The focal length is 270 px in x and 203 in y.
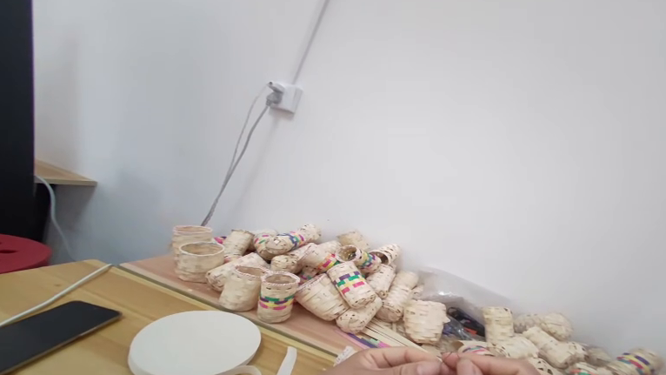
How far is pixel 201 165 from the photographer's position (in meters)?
1.058

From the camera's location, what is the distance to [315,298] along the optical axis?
1.696 ft

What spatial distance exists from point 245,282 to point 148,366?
20.1 cm

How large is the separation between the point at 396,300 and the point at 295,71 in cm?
86.0

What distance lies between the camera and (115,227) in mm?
1181

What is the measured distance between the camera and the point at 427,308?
50.8 centimetres

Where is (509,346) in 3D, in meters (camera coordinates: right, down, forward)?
(0.344, 0.411, 0.411)

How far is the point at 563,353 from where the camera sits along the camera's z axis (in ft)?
1.327

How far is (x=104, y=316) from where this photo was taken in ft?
1.467

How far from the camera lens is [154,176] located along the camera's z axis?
1.127 meters

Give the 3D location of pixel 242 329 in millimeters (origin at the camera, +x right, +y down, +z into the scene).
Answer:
(-147, 310, 428)

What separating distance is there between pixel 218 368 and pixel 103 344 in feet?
0.553

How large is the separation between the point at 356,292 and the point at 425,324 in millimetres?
180

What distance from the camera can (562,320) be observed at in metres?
0.505

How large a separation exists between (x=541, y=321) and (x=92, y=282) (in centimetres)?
95.5

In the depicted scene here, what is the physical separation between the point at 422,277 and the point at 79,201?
1.326m

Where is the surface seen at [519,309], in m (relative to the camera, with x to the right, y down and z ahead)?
(0.518, 0.444, 0.607)

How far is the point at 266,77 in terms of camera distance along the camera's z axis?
91.6 centimetres
